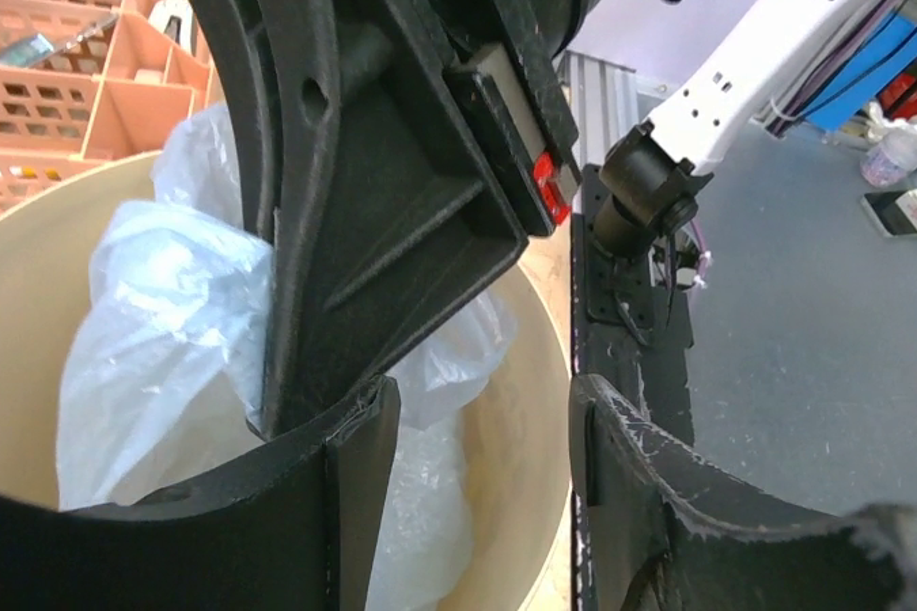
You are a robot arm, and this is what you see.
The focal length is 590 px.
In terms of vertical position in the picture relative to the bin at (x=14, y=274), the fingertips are further down.
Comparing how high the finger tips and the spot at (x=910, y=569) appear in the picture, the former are higher.
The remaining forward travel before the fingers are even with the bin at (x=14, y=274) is 69 millimeters.
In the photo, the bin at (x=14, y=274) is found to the left of the gripper.
